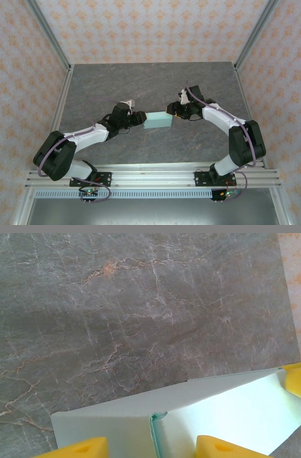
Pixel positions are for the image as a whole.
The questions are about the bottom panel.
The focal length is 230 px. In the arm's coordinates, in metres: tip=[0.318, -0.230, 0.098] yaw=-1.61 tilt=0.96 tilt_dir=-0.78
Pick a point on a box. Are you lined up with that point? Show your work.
Box: at (215, 415)
Spot straight below the gripper: (149, 447)
Offset right in the picture ~ 0.032 m
Offset up in the picture ~ 0.012 m
Picture right, in the arm's axes = (cos(yaw), sin(yaw)) = (cos(-1.61), sin(-1.61)) = (-0.039, -0.999)
Picture up, in the arm's axes = (-sin(yaw), cos(yaw)) = (0.999, -0.039)
Move = offset right * picture right + offset up * picture up = 0.032 * (-0.039, -0.999) + 0.012 * (0.999, -0.039) = (0.011, -0.032) m
Target = tip + move = (0.318, -0.230) + (0.011, -0.032) = (0.329, -0.262) m
Distance to move = sqrt(0.011**2 + (-0.032)**2) = 0.034 m
Lined up (within 0.02 m)? 0.034 >= 0.02, so no
